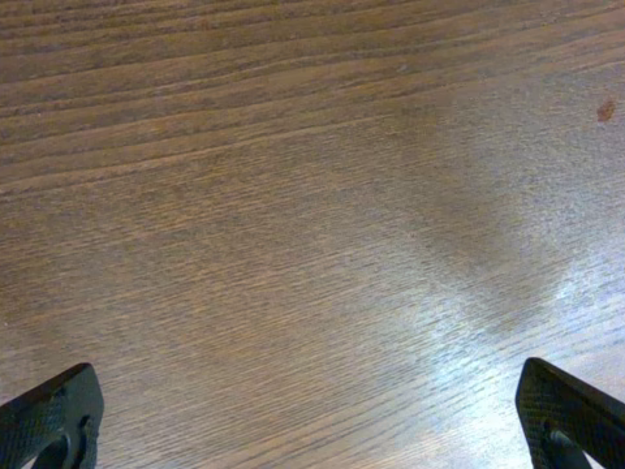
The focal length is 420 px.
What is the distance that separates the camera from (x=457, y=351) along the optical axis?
21.8 cm

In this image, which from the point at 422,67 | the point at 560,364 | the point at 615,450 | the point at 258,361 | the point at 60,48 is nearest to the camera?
the point at 615,450

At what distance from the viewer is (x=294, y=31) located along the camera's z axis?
0.149m

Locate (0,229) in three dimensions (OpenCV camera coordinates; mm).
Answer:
(-108, -2, 145)

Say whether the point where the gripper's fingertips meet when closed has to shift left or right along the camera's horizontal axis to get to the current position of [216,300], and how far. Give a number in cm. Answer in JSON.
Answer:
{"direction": "left", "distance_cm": 3.8}

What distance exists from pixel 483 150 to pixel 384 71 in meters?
0.058

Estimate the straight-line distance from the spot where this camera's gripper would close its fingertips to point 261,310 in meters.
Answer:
0.088

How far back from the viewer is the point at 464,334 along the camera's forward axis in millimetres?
216

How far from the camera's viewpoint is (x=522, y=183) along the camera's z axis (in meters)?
0.195

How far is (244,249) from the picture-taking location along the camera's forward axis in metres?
0.170

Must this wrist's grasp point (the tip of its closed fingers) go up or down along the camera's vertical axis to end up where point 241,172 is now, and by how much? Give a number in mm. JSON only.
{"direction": "up", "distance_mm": 57}

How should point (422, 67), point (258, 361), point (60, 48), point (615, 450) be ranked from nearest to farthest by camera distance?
point (615, 450), point (60, 48), point (422, 67), point (258, 361)

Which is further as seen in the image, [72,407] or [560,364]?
[560,364]

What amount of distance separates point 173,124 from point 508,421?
243 millimetres

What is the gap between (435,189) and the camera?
0.604ft

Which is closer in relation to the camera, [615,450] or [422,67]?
[615,450]

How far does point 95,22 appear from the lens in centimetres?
13.3

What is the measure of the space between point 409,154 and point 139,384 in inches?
5.86

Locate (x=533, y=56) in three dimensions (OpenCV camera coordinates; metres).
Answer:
(0.093, -0.075, 0.176)

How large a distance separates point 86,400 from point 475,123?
16.9 centimetres

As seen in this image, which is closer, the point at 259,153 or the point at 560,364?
the point at 259,153

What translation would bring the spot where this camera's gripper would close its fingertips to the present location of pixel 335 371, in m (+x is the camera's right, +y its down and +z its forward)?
(0.012, 0.032, 0.107)

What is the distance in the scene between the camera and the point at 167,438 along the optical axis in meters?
0.189

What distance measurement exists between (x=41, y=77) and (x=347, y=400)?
0.605ft

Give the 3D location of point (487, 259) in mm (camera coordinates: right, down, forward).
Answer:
(85, 12, 204)

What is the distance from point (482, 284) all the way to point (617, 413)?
0.144m

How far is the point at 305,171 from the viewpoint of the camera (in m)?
0.166
